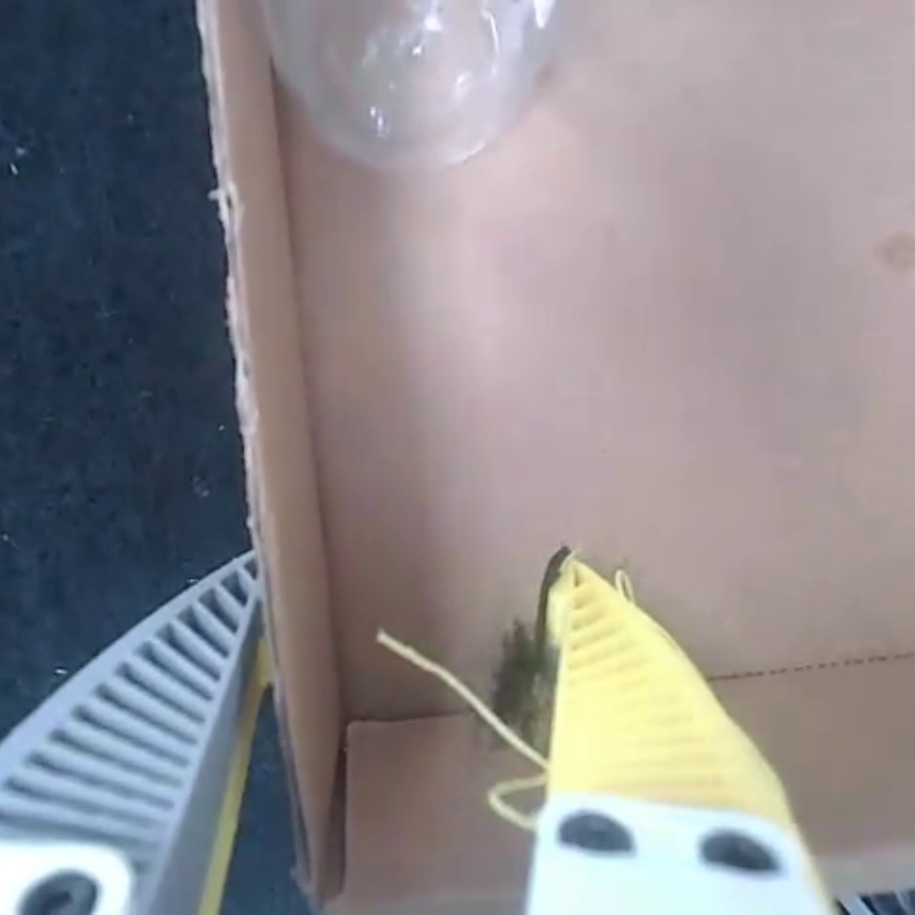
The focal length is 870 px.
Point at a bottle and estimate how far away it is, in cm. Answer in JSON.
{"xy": [410, 84], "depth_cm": 14.5}
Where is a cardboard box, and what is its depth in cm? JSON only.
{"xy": [691, 338], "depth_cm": 14.8}
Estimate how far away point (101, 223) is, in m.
0.145
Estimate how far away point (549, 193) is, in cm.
14.6
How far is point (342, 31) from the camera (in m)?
0.144
